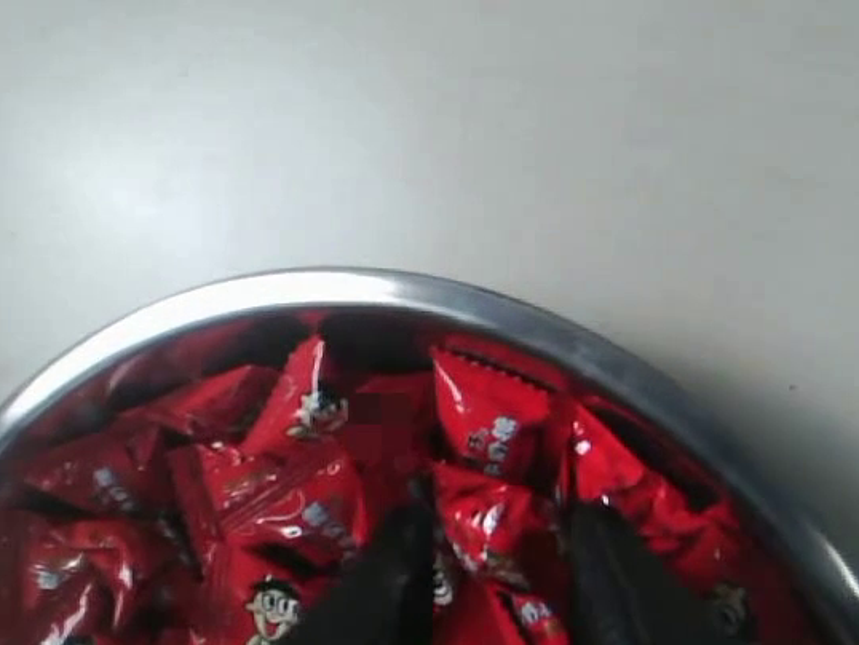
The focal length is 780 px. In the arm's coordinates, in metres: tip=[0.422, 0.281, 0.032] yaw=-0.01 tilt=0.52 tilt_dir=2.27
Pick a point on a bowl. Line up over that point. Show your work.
Bowl: pixel (379, 318)
Where the gripper would land: (543, 533)
Gap right in the picture ≈ -0.034 m
Gap up in the picture ≈ 0.039 m
Picture right, in the arm's axes = (cos(yaw), sin(yaw)) = (cos(-0.01), sin(-0.01)) = (1.000, -0.010)
Picture up, in the arm's axes = (-sin(yaw), cos(yaw)) = (0.010, 1.000)
Move = gap right × picture right + gap up × picture up = -0.034 × (1.000, -0.010) + 0.039 × (0.010, 1.000) = (-0.034, 0.039) m
Goal = tip + move = (0.422, 0.281) + (-0.034, 0.039) = (0.388, 0.320) m
Distance to move = √((-0.034)² + 0.039²) = 0.052 m
Lined up already (within 0.02 m)? 0.052 ≥ 0.02, so no
